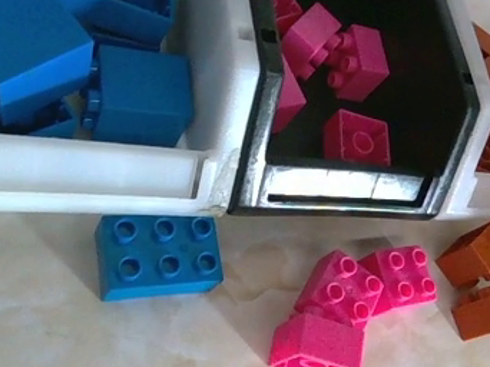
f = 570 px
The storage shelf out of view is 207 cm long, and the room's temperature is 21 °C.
How much jaw opening does the item at (161, 255) require, in mm?
32 millimeters

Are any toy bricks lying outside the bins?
Yes, several toy bricks are lying on the surface outside the bins.

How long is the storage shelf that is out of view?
The storage shelf is 207 cm long.

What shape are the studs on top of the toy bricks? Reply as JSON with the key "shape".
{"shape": "round"}

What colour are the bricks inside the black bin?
Bright pink

